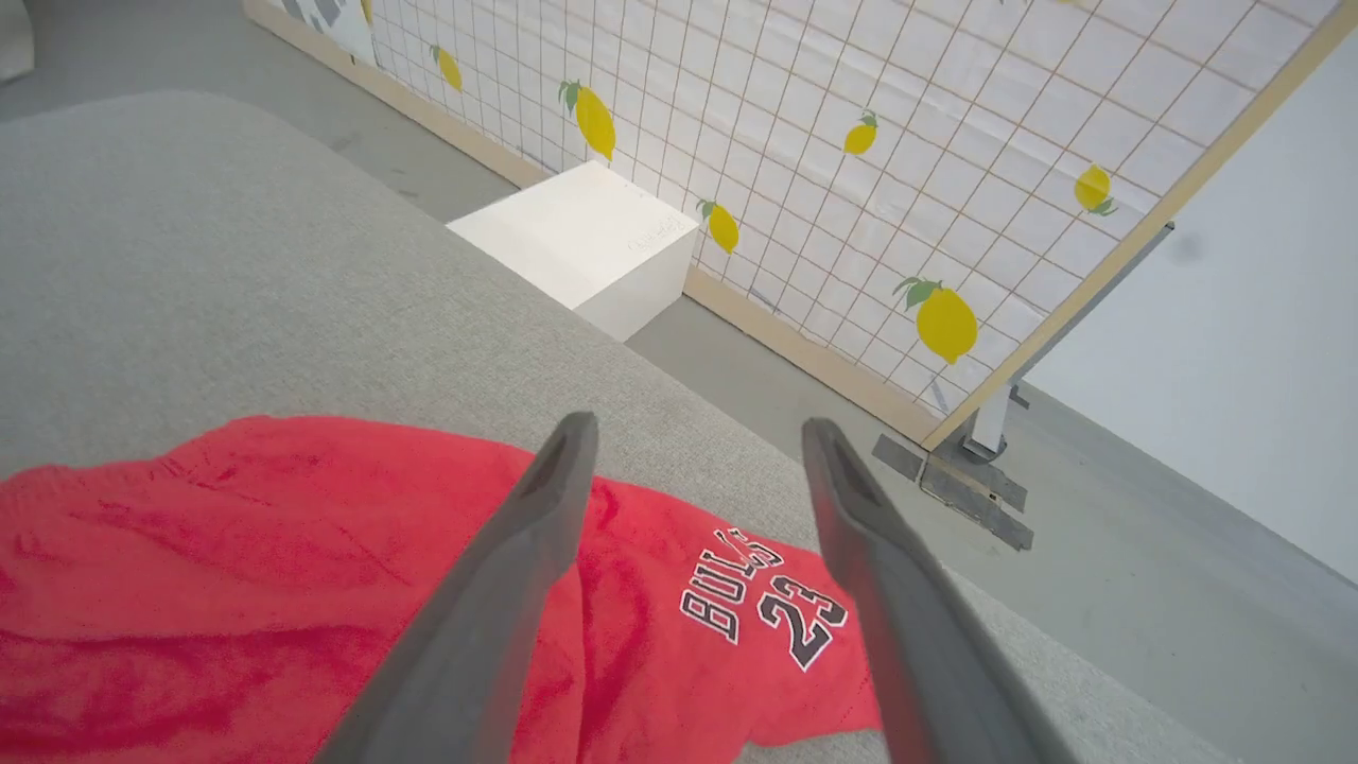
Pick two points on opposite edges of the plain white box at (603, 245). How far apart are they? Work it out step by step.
True span: about 29.1 cm
Endpoints: (522, 190), (679, 297)
Apparent span = sqrt((679 - 522)^2 + (297 - 190)^2) = 190 px
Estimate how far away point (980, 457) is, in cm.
80.4
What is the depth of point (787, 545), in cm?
25.3
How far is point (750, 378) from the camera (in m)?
0.834
